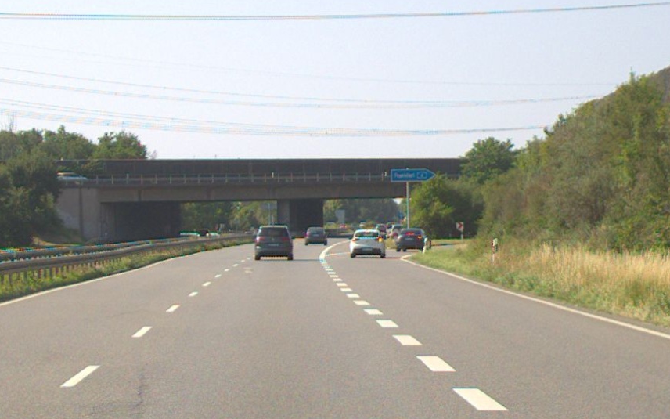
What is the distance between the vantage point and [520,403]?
23647mm

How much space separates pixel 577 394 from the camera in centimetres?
2532

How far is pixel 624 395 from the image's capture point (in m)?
25.1

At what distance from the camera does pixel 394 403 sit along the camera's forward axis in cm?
2358
